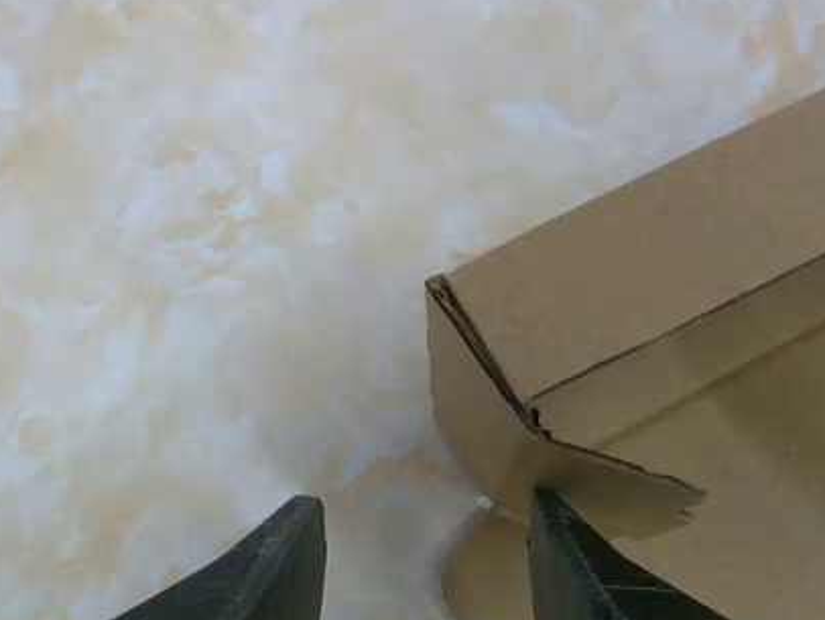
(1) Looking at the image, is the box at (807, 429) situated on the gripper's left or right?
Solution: Right, that's it.
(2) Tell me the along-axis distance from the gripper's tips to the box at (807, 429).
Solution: Still 4.3cm.
